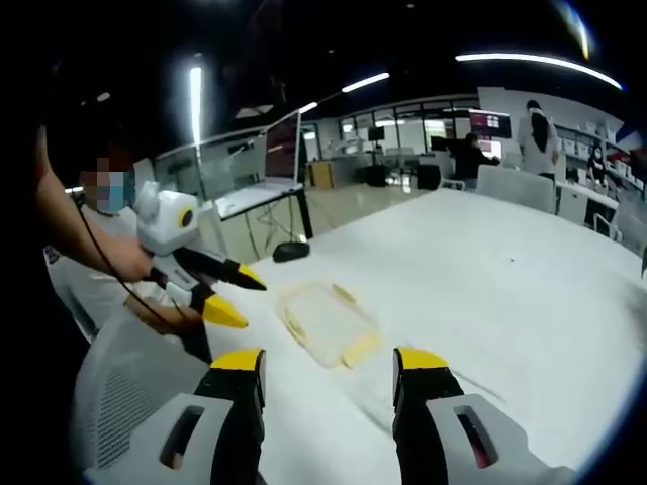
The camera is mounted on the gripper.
From where the picture was taken, the point at column 245, row 154 is about 4.87 m away.
The point at column 403, row 244 appears at a camera distance of 0.53 m.
The point at column 479, row 132 sits 2.05 m from the camera.
The distance from the camera to the point at column 369, row 412 is 0.19 m.
Out of the point at column 257, row 295 and the point at column 444, row 172, closest to the camera is the point at column 257, row 295.
